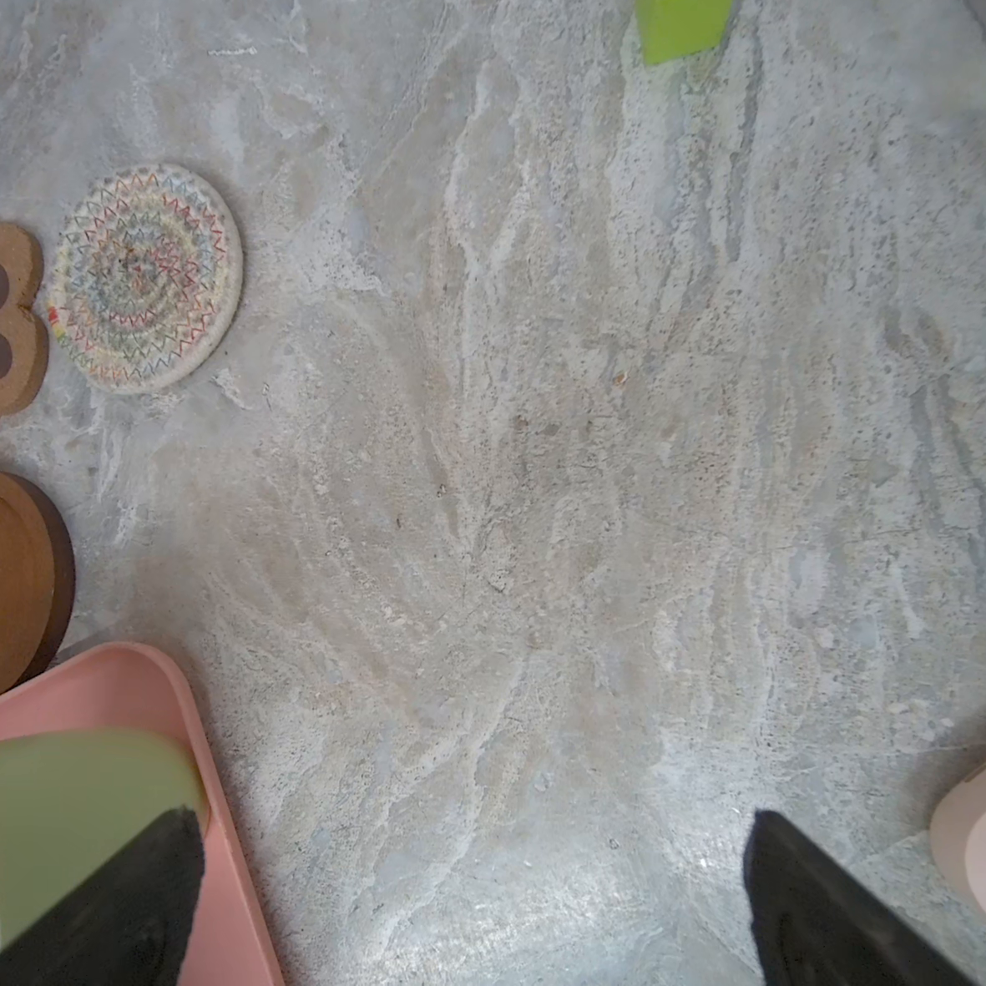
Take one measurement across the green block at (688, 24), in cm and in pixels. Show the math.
True span ≈ 3.5 cm
Edges: (637, 24), (726, 24)
Span in pixels = 726 - 637 = 89 px
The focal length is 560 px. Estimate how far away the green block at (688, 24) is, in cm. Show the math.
Distance from the camera = focal length × true span / span in pixels = 560 × 3.5 / 89 = 22.0 cm
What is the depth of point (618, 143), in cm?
24.3
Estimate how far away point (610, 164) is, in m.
0.242
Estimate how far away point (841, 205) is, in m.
0.223
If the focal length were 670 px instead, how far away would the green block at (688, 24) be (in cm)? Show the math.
Distance from the camera = focal length × true span / span in pixels = 670 × 3.5 / 89 = 26.3 cm
